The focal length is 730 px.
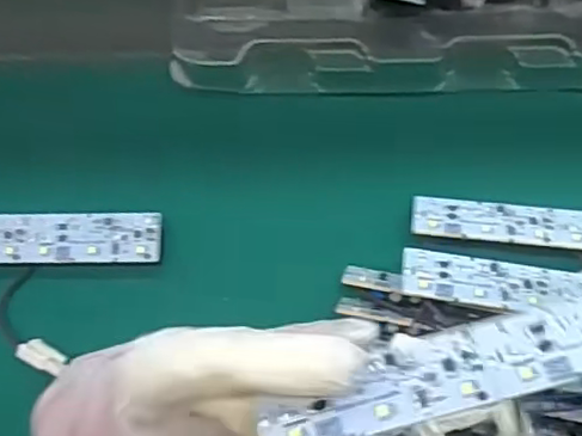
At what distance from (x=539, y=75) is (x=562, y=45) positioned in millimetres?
18

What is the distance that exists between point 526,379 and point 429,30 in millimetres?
217

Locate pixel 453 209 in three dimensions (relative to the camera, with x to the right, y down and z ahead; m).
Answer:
(0.076, -0.003, 0.340)

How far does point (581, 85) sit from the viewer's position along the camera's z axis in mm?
356

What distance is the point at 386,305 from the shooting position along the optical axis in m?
0.331

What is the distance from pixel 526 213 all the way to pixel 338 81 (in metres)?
0.113

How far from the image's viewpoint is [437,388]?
189 mm

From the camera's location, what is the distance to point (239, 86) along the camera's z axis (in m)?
0.379

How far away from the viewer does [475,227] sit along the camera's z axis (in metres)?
0.332

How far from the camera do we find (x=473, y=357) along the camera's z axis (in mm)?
194

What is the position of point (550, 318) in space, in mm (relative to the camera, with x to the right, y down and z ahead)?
(73, 29, 200)

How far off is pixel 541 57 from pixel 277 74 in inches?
4.94

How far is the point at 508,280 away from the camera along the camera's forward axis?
0.311 meters

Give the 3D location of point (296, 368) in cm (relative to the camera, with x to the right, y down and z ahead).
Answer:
(0.2, 3.9, 18.3)

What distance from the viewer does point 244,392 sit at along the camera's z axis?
0.185 m

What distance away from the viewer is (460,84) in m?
0.365
